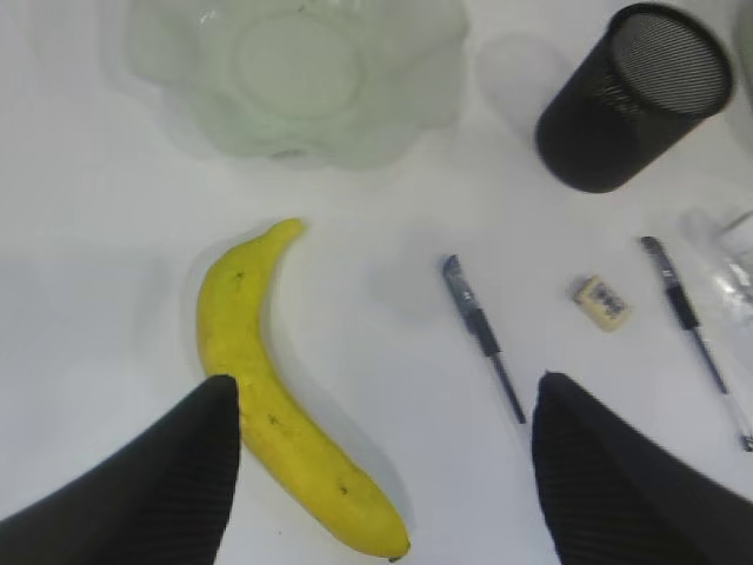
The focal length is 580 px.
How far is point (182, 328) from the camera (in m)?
0.339
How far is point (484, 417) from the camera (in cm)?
35.4
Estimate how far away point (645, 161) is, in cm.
38.4
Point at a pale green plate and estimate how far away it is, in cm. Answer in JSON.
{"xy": [293, 77], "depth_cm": 40.5}
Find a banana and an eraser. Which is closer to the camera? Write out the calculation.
Banana: pixel (288, 424), depth: about 29.6 cm
Eraser: pixel (602, 304), depth: about 38.5 cm
Comparison: 29.6 < 38.5
Closer: banana
